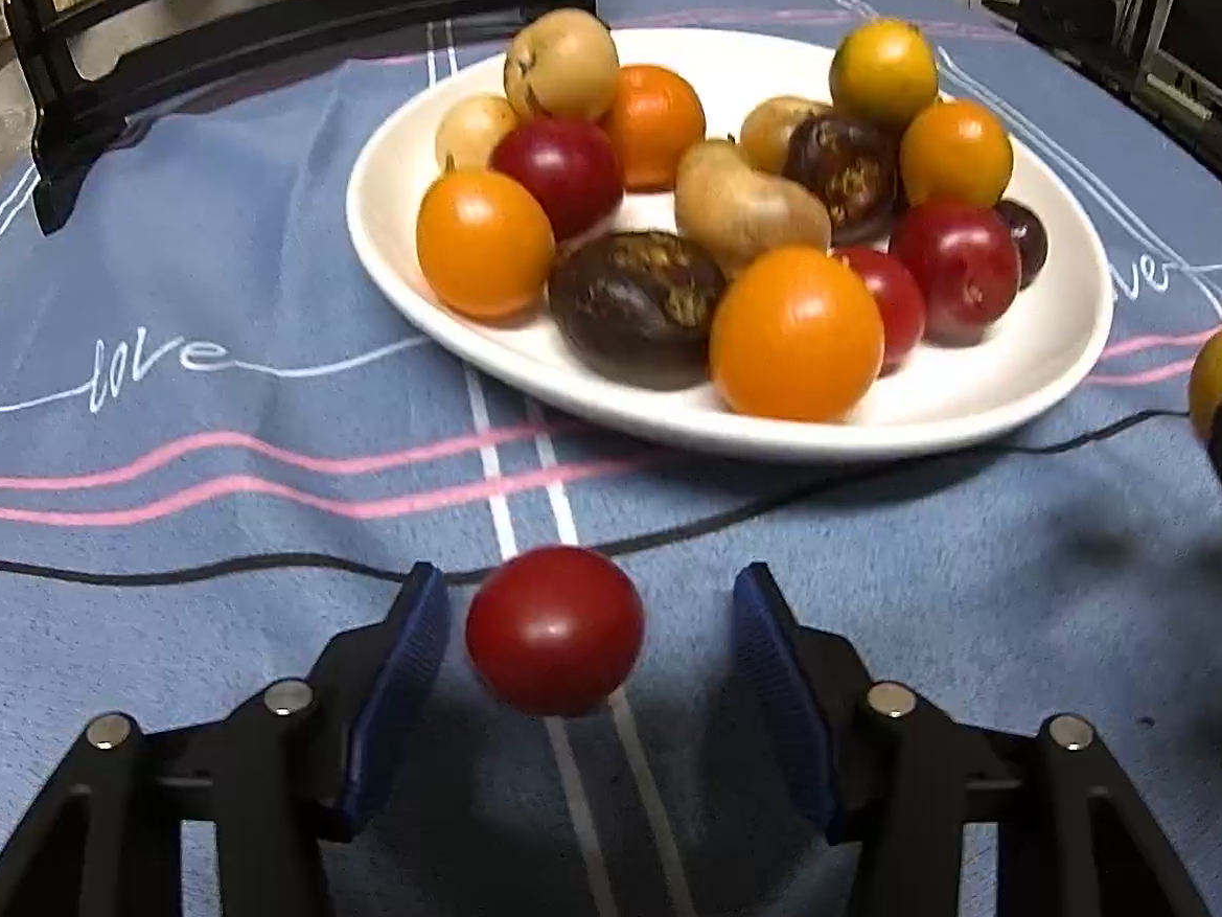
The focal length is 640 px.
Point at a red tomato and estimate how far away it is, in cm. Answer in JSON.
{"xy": [553, 631], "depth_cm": 10.2}
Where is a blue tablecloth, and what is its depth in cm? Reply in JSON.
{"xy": [117, 687], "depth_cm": 11.0}
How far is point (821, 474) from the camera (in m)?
0.147
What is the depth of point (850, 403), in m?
0.129
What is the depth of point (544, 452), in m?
0.153
